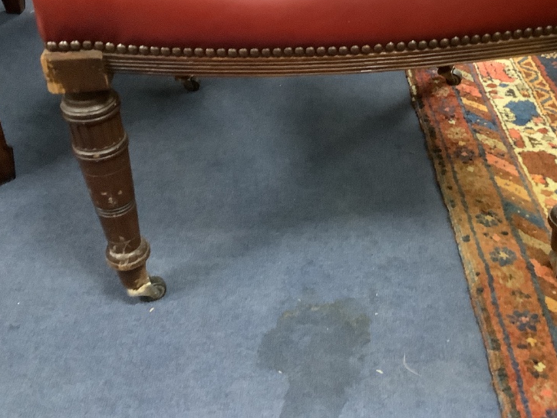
- the row of brass studs at (353, 52) to the turned wooden front leg at (103, 161) dist: 287 mm
- the turned wooden front leg at (103, 161) depth (from camera): 979 mm
- range the reeded wood trim at (344, 57) to the point at (259, 30): 90 mm
- nearest to cam (the reeded wood trim at (344, 57)|the point at (439, 153)): the reeded wood trim at (344, 57)
- shallower of the point at (389, 153) and the point at (259, 30): the point at (259, 30)
- the row of brass studs at (353, 52) camera range: 923 mm
- the point at (252, 196) camera distance: 1292 mm
